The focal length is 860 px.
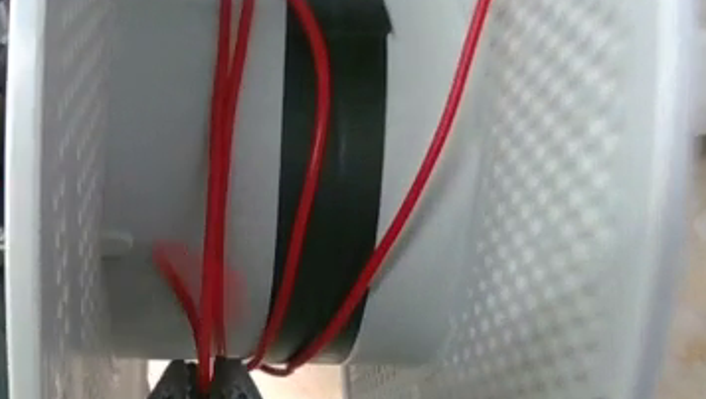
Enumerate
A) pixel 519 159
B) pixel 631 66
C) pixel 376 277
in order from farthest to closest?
pixel 376 277, pixel 519 159, pixel 631 66

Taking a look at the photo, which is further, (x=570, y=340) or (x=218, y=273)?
(x=218, y=273)

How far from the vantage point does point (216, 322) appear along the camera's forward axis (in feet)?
0.477

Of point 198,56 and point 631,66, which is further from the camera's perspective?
point 198,56

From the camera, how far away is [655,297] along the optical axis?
0.095 meters

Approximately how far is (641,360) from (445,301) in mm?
59

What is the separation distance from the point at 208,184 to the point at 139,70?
0.023 metres

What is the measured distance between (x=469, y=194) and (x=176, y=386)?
5.9 cm

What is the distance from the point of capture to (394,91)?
152mm

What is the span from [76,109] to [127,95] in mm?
28

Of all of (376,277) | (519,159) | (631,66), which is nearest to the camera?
(631,66)

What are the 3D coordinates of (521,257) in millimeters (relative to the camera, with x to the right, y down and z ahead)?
(24, 9, 128)

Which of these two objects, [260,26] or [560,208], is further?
[260,26]

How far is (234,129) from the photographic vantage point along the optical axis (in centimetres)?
14.5

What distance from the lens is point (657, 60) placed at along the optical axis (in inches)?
3.70

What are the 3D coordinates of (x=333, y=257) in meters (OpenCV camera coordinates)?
(-0.004, 0.010, 0.151)

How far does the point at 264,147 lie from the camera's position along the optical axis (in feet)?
0.482

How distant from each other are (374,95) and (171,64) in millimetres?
35

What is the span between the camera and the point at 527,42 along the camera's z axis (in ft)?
0.424

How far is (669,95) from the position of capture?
0.306ft

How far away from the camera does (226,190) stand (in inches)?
5.67

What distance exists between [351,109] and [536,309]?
0.161 ft

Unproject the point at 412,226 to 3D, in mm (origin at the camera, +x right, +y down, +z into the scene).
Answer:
(10, 5, 152)
